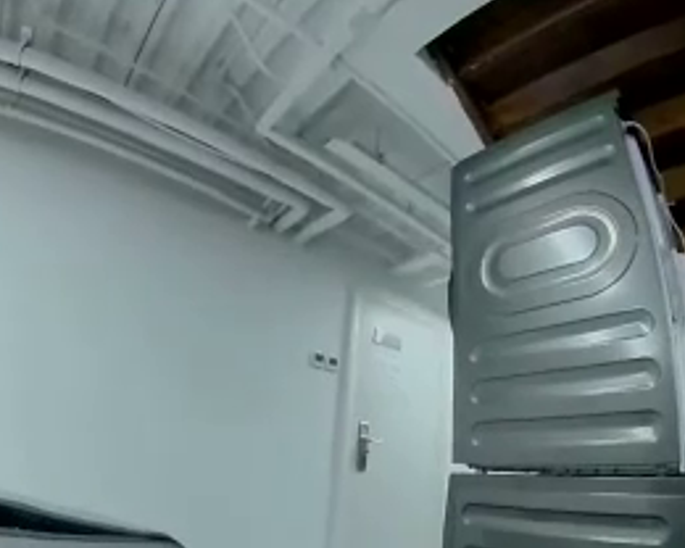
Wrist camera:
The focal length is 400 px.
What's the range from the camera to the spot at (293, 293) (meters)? Roughly 2.429 m.
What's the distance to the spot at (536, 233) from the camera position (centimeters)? Roughly 84.4 cm.
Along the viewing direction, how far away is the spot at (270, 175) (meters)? Roughly 2.074 m.
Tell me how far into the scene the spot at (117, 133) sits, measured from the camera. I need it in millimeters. Roughly 1865 mm.
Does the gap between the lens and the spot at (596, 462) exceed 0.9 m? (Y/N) N.
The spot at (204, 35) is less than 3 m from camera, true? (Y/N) Y.
